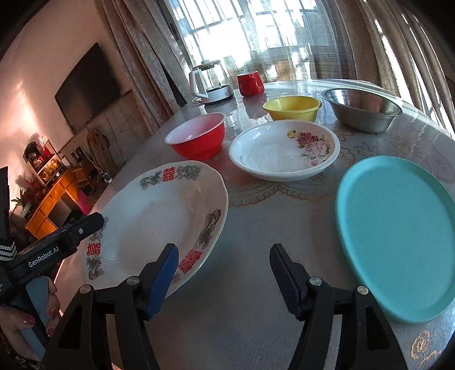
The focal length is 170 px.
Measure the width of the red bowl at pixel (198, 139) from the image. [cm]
It's about 9 cm across.
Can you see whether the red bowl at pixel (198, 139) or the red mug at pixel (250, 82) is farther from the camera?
The red mug, I'd say.
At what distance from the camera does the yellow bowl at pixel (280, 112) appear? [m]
Close to 0.26 m.
